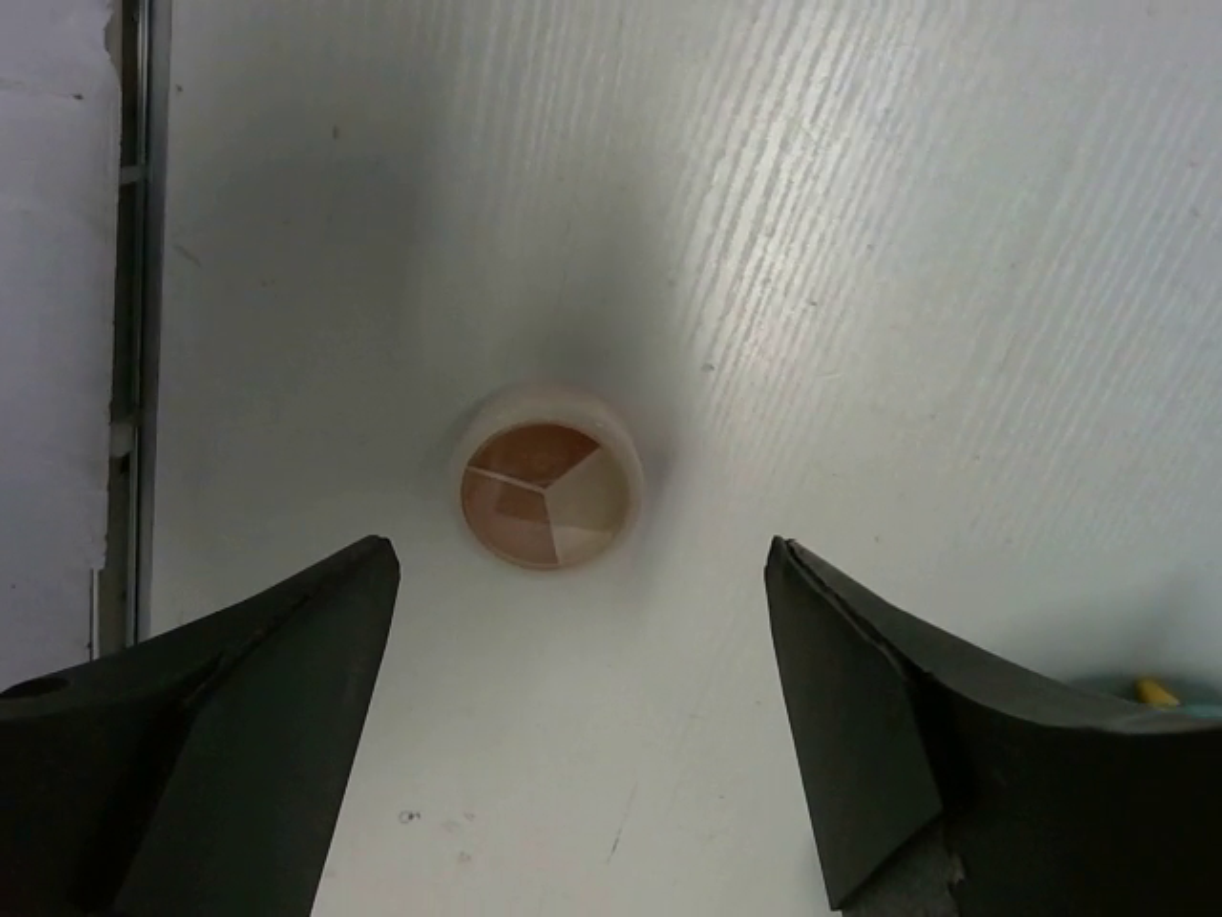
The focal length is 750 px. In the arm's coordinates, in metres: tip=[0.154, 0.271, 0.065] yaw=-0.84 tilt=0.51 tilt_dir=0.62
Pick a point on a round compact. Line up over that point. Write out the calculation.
Round compact: at (548, 488)
Spot straight below the gripper: (577, 477)
Gap right in the image ≈ -0.007 m
Gap up in the image ≈ -0.003 m
Image right, in the arm's axes = (cos(yaw), sin(yaw)) = (cos(-0.84), sin(-0.84)) = (0.667, -0.745)
Image up, in the arm's axes = (-sin(yaw), cos(yaw)) = (0.745, 0.667)
Move = gap right × image right + gap up × image up = -0.007 × (0.667, -0.745) + (-0.003) × (0.745, 0.667) = (-0.007, 0.003) m
Target = tip + move = (0.154, 0.271) + (-0.007, 0.003) = (0.147, 0.274) m
Length of the move = √((-0.007)² + 0.003²) = 0.008 m
Already lined up (within 0.02 m)? 0.008 < 0.02, so yes
